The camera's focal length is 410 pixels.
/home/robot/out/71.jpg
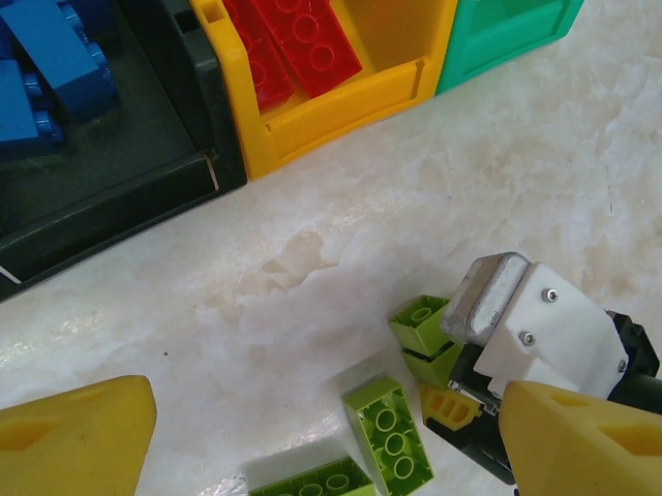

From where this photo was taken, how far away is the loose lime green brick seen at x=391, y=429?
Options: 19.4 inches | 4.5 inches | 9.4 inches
9.4 inches
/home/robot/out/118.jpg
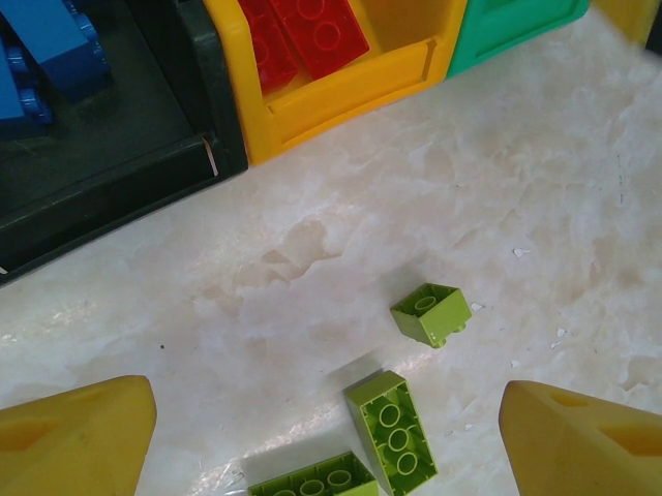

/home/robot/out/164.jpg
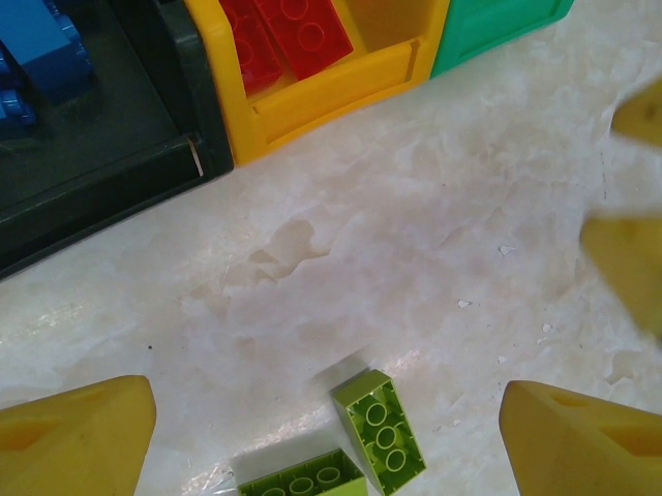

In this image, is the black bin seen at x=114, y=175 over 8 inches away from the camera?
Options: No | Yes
No
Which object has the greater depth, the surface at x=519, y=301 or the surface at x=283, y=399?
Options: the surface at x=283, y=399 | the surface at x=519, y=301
the surface at x=519, y=301
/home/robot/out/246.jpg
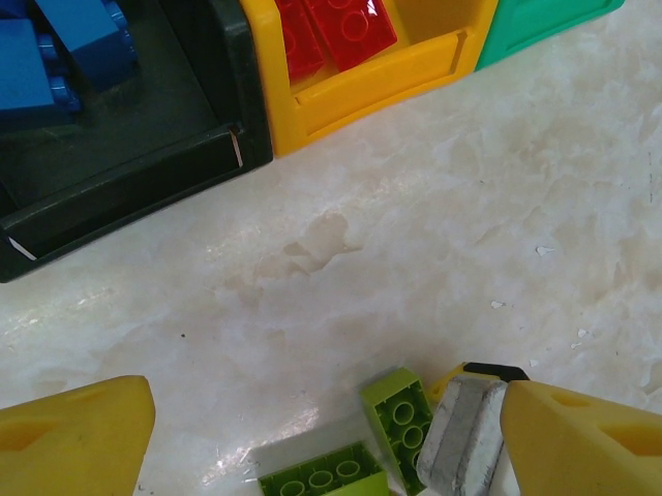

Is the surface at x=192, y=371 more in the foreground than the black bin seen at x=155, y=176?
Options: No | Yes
No
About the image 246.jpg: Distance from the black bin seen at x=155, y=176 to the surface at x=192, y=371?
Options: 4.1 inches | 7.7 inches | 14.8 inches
4.1 inches
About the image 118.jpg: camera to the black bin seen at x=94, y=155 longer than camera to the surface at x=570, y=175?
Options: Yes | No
No
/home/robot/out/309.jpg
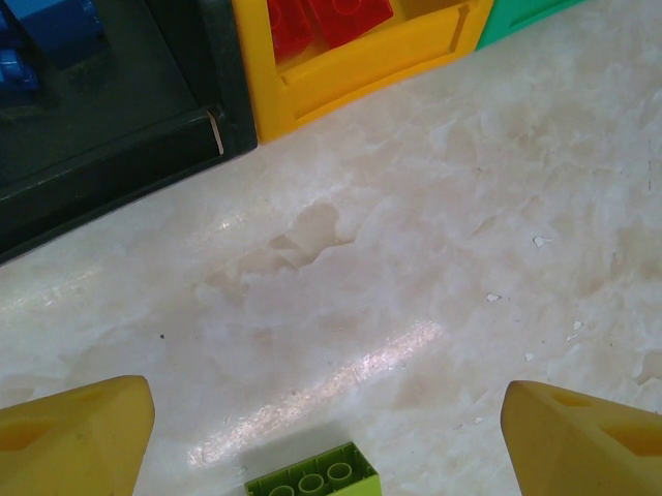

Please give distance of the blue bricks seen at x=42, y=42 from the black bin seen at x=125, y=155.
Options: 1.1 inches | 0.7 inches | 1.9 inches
1.9 inches
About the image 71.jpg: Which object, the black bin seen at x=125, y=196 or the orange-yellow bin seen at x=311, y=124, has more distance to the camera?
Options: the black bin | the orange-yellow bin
the orange-yellow bin
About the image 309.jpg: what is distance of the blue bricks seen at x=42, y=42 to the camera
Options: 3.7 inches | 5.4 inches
5.4 inches
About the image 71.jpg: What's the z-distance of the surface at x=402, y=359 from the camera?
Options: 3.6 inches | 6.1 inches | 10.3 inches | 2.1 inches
10.3 inches
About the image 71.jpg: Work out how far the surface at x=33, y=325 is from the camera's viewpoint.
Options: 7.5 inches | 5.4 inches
7.5 inches
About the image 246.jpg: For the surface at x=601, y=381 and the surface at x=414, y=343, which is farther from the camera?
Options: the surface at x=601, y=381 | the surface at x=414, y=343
the surface at x=601, y=381
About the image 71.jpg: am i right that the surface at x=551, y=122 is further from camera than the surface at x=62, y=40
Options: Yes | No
Yes
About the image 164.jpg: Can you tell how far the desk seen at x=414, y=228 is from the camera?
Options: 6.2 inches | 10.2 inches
10.2 inches
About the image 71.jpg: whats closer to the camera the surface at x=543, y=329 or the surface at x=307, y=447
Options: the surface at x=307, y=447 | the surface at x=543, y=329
the surface at x=543, y=329
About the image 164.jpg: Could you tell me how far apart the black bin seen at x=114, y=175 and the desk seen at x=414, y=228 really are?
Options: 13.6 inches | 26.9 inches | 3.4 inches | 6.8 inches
6.8 inches
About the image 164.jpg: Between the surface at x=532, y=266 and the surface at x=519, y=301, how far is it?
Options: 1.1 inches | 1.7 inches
1.1 inches
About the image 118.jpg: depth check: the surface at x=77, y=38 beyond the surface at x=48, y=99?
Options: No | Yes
No
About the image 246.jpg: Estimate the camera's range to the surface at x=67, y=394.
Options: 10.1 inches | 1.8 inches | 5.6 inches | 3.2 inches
3.2 inches
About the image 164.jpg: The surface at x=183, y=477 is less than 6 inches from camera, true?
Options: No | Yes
No
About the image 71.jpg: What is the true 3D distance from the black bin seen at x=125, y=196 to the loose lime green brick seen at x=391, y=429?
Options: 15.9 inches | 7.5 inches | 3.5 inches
7.5 inches
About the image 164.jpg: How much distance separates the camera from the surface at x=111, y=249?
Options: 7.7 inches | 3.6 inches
7.7 inches
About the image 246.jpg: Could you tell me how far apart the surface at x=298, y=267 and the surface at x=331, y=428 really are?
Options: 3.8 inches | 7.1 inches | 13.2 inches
3.8 inches
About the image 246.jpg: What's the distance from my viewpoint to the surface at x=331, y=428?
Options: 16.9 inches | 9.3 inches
9.3 inches
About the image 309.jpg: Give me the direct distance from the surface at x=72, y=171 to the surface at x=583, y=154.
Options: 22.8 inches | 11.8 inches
11.8 inches
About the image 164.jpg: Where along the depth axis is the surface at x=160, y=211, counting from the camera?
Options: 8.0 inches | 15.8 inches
8.0 inches
